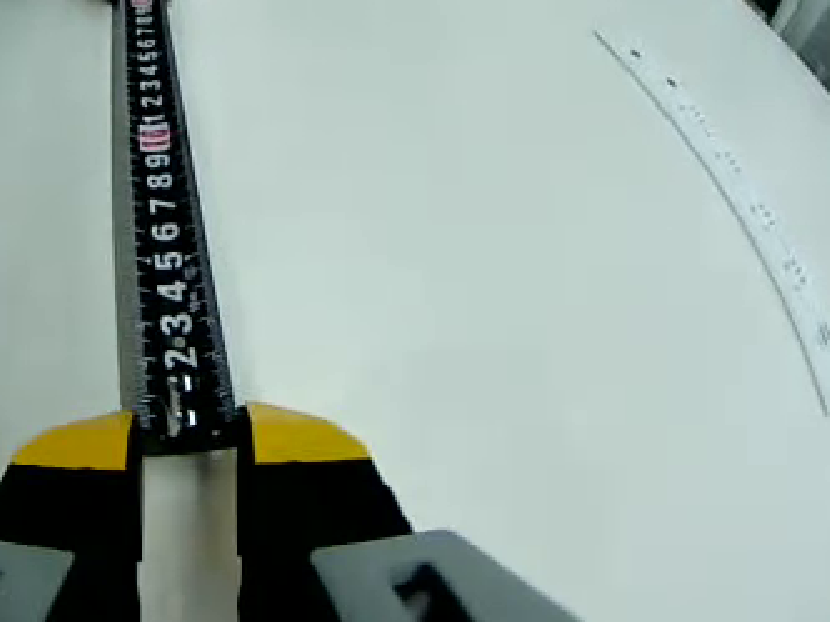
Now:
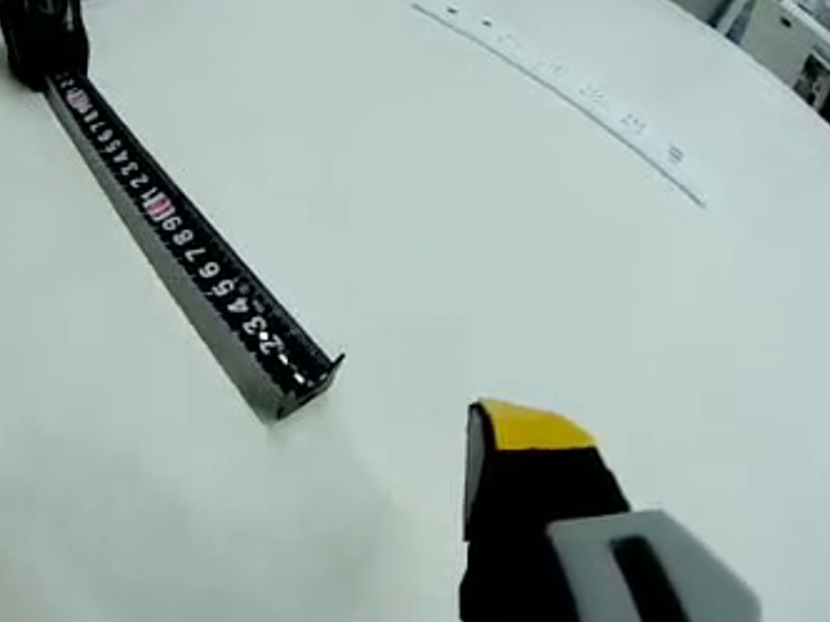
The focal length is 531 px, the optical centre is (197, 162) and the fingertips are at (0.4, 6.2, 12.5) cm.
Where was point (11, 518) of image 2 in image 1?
out of view
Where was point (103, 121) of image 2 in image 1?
[154, 28]
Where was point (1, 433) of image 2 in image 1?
out of view
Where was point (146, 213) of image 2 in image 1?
[136, 138]
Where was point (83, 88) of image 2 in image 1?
out of view
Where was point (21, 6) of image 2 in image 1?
out of view
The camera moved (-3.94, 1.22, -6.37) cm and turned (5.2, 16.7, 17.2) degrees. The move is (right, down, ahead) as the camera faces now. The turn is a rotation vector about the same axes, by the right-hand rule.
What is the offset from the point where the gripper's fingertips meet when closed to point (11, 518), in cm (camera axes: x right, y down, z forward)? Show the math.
Match in image 1: out of view, so can't triangulate
Depth ≈ 13.3 cm
Right of the camera ≈ -5.9 cm
Down from the camera ≈ 11.3 cm
From the fingertips = (right, down, depth) - fingertips = (-5.9, 11.3, 13.3) - (0.4, 6.2, 12.5) = (-6.3, 5.1, 0.8) cm
Between the fingers? no
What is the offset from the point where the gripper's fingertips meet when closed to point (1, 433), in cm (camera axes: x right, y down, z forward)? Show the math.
Match in image 1: out of view, so can't triangulate
Depth ≈ 15.6 cm
Right of the camera ≈ -6.7 cm
Down from the camera ≈ 9.3 cm
From the fingertips = (right, down, depth) - fingertips = (-6.7, 9.3, 15.6) - (0.4, 6.2, 12.5) = (-7.1, 3.1, 3.1) cm
Between the fingers? no
